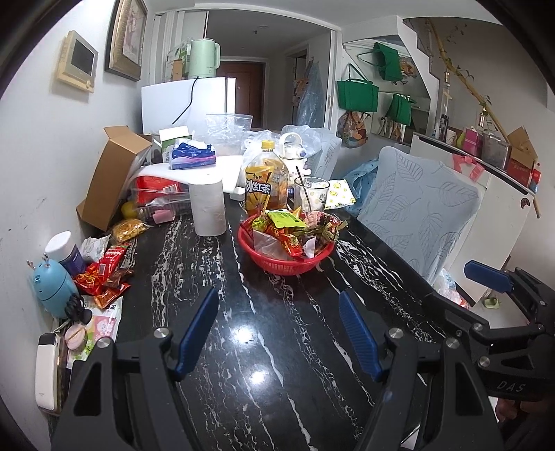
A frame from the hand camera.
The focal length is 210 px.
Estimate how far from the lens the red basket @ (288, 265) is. 333mm
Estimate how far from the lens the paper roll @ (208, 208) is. 440mm
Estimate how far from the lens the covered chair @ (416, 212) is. 614mm
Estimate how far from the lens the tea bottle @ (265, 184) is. 472mm
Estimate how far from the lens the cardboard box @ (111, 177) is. 387mm
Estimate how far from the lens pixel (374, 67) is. 1601mm
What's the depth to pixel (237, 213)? 573mm
